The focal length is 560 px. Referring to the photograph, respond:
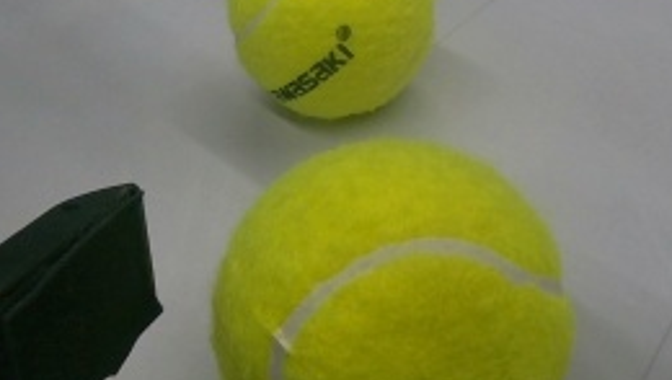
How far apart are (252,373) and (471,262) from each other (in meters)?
0.037

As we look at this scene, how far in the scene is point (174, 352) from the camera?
144 millimetres

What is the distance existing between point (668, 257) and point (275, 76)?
0.124 metres

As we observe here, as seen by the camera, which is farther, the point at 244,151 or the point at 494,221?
the point at 244,151

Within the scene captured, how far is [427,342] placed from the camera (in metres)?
0.077

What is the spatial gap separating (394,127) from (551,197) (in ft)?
0.190

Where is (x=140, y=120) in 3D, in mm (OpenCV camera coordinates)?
(-69, -25, 207)

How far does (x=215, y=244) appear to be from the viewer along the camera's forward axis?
166mm

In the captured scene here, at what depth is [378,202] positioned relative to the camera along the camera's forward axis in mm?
85

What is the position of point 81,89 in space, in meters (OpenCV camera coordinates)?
(-0.097, -0.039, 0.222)

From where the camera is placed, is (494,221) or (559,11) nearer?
(494,221)

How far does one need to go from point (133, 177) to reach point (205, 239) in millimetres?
39

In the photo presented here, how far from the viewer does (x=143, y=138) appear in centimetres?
20.0

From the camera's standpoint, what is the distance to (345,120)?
0.651 feet

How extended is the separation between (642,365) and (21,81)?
236 millimetres

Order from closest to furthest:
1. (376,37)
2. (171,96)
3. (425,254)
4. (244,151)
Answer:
1. (425,254)
2. (376,37)
3. (244,151)
4. (171,96)

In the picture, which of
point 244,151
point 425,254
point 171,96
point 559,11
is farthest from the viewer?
point 559,11

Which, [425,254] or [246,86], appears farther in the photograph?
[246,86]

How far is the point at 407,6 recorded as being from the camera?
0.161 metres

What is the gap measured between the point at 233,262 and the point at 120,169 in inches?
4.39

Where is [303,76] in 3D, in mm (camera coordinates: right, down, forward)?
(-9, -33, 166)

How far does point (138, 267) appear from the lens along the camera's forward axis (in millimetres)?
84

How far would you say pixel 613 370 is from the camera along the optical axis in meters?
0.129
